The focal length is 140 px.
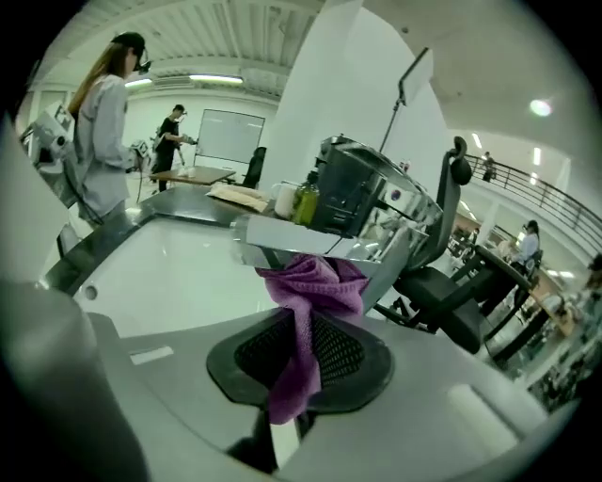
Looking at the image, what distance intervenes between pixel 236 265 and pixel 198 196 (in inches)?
12.84

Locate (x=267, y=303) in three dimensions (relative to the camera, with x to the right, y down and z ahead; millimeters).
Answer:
(-49, 90, 182)

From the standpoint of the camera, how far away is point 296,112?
2.199 feet

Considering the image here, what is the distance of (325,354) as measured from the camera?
0.082 metres

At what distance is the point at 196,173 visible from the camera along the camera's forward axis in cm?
116.4

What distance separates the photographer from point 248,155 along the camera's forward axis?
2.520 metres

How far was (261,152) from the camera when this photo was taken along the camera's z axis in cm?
176.6

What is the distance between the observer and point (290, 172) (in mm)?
842

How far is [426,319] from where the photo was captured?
39.7 centimetres

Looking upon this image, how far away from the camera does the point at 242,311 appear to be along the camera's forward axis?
6.28 inches

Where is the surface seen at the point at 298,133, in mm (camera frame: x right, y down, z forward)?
(-29, -622, 733)

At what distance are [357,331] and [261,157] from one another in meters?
2.169

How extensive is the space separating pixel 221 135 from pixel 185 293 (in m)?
3.246

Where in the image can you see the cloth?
[315,283]

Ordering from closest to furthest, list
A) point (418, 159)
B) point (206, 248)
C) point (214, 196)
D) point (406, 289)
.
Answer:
point (206, 248)
point (214, 196)
point (406, 289)
point (418, 159)

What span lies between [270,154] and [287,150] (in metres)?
0.105

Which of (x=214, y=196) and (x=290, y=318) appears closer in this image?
(x=290, y=318)

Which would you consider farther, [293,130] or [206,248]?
[293,130]
